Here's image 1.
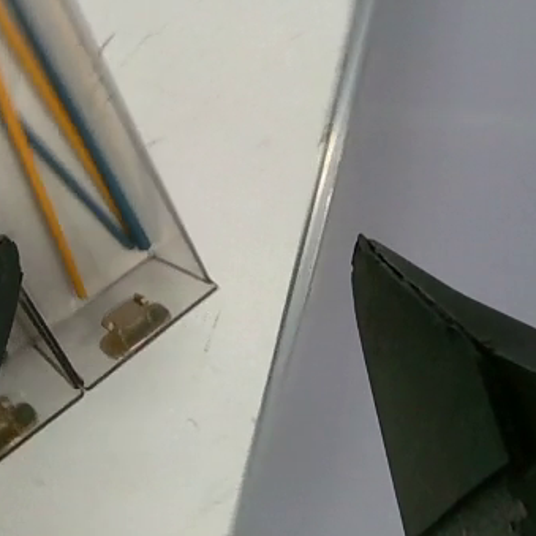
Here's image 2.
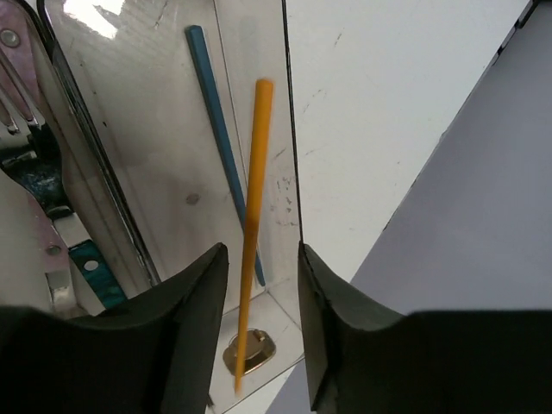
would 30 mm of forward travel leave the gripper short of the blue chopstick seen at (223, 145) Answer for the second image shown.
Yes.
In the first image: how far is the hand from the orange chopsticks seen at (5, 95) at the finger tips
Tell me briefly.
About 194 mm straight-line.
